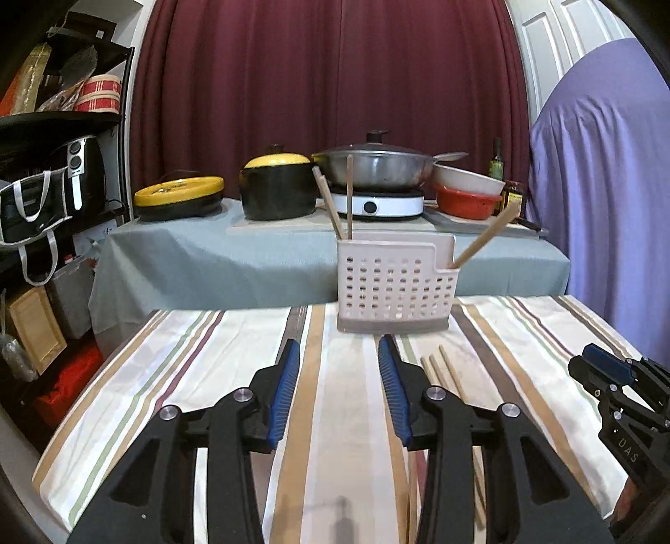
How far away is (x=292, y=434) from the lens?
22.5 centimetres

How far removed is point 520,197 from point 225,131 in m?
1.080

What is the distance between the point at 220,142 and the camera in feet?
2.772

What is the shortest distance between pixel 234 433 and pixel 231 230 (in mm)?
589

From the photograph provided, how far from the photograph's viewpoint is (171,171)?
868 millimetres

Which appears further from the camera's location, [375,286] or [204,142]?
[204,142]

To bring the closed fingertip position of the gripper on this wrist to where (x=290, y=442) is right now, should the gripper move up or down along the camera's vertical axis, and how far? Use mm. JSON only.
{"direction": "down", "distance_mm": 126}

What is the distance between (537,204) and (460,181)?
0.493 metres

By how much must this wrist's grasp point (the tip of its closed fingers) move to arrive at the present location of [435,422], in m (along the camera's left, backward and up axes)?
(-0.031, 0.063, -0.010)

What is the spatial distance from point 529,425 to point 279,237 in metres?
0.556

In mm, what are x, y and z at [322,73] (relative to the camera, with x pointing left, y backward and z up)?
(65, -775, 830)

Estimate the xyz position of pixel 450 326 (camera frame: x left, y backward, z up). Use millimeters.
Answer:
(-191, -403, -77)

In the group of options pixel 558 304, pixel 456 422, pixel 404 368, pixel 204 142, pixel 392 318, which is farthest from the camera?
pixel 204 142

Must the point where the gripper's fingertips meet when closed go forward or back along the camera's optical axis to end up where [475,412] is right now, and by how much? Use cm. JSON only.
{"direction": "back", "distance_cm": 6.0}

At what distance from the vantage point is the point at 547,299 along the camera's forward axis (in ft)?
1.515

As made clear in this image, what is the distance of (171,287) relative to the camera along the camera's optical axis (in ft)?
1.824

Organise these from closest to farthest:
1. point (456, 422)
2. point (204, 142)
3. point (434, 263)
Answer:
point (456, 422) → point (434, 263) → point (204, 142)

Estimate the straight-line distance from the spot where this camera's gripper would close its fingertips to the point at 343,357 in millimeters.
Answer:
223

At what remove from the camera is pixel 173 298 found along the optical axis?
22.34 inches

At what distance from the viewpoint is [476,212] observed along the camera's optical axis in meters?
0.603

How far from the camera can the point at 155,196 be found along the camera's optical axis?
1.699 ft

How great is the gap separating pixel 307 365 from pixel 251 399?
0.868ft

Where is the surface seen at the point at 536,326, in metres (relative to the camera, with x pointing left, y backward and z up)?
(-0.376, -0.376, -0.086)

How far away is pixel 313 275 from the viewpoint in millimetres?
521

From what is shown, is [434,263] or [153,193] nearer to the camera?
[434,263]

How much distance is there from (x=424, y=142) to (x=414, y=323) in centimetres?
83.5
